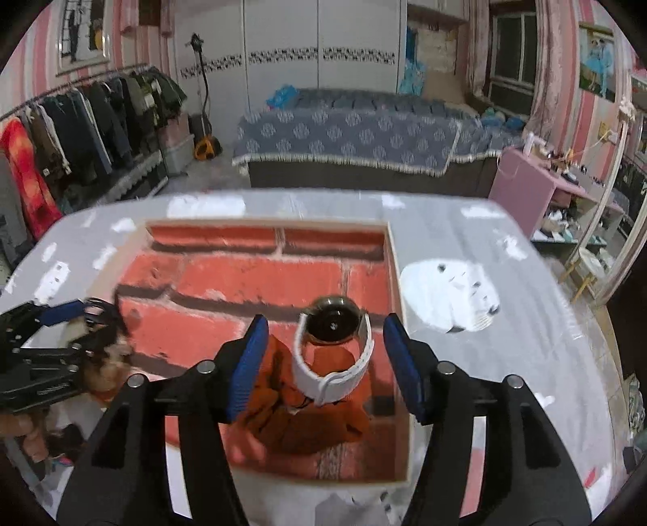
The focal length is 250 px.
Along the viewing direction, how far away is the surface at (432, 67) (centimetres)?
235.7

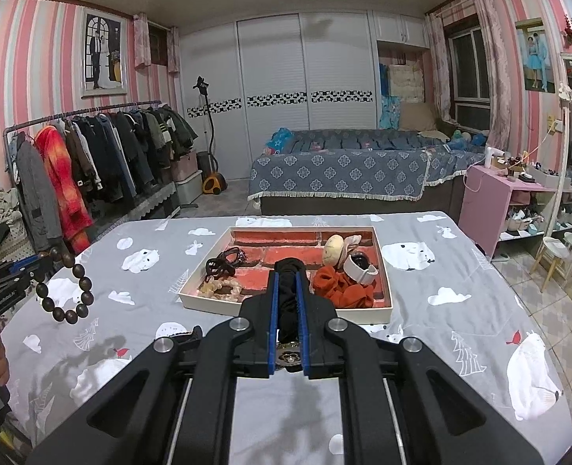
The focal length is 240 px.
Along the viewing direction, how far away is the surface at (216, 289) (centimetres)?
38.0

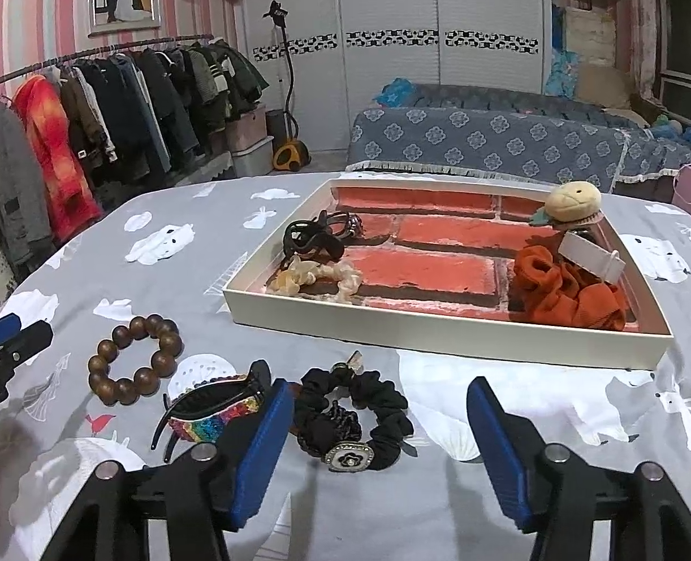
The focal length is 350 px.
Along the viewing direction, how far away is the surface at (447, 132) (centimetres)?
134.9

